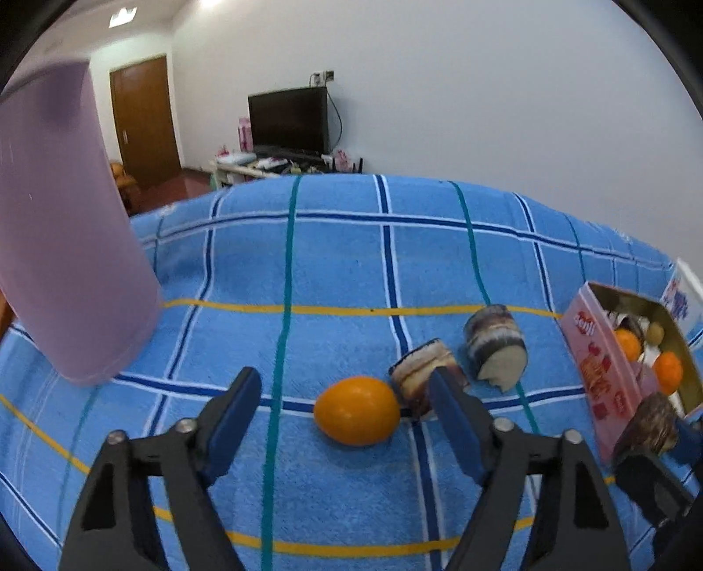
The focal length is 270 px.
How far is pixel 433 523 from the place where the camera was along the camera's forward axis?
92 millimetres

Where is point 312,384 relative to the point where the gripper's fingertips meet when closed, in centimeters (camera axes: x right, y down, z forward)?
(-1.8, 1.4, 2.0)

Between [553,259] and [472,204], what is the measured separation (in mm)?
105

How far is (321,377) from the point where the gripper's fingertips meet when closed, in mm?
29

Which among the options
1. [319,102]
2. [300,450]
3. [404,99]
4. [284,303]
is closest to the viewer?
[300,450]

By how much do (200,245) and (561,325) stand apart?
1.117ft

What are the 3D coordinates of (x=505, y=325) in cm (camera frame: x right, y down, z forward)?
(9.9, 1.5, 14.3)

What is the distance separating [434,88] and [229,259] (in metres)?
1.330

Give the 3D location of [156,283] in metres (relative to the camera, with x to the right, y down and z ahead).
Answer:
(-0.169, -0.015, 0.199)

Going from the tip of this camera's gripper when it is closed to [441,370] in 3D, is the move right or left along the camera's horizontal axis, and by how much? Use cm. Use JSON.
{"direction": "right", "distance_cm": 4.2}

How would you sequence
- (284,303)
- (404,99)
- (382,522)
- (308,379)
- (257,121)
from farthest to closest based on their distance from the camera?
1. (257,121)
2. (404,99)
3. (284,303)
4. (308,379)
5. (382,522)

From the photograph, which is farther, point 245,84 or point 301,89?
point 245,84

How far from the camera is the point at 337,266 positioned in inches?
8.15

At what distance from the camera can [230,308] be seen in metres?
0.195

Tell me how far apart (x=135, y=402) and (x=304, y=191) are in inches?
8.62

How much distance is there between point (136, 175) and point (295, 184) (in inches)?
163.66

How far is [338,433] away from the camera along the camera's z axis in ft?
0.375

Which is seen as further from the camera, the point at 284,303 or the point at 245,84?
the point at 245,84

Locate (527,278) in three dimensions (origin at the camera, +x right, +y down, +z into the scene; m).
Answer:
(0.171, -0.020, 0.208)

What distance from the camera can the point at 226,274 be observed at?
21.1cm

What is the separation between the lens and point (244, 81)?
1.602 metres

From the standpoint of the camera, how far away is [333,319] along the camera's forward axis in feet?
0.628

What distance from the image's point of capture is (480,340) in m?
0.149

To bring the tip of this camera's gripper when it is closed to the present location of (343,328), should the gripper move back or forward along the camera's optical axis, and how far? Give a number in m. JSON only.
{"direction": "forward", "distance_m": 0.055}

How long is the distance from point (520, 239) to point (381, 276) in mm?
149

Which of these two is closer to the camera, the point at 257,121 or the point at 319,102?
the point at 319,102

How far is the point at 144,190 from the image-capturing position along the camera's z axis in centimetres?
287.7
